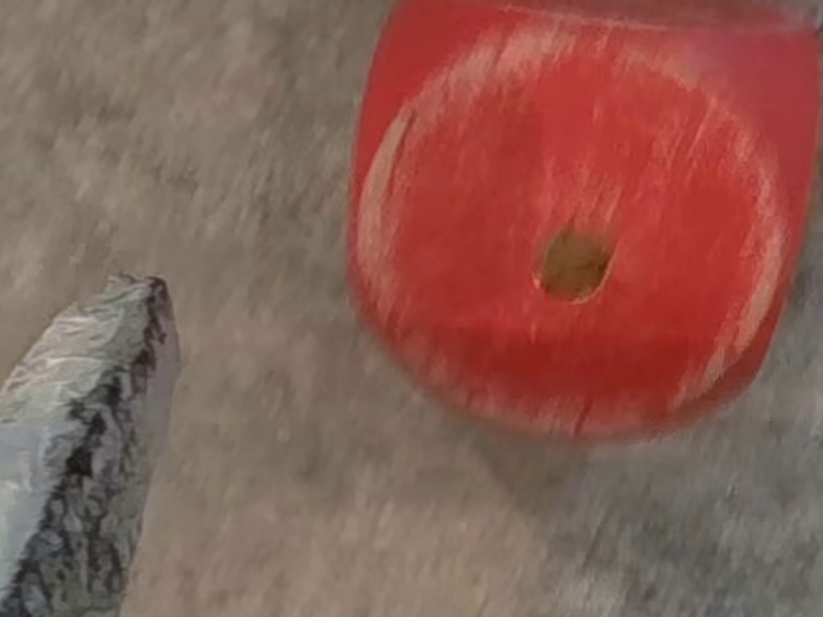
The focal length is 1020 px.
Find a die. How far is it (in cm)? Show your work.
Position in the image: (584, 200)
Opposite edges: (351, 171), (801, 240)
Size in the image = sqrt((801 - 351)^2 + (240 - 171)^2) = 455 px
Actual size: about 5.4 cm
Depth = focal length * actual size / size in the image = 1020 * 5.4 / 455 = 12.1 cm
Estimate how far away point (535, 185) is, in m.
0.12
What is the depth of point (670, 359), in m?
0.12
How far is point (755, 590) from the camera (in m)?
0.20
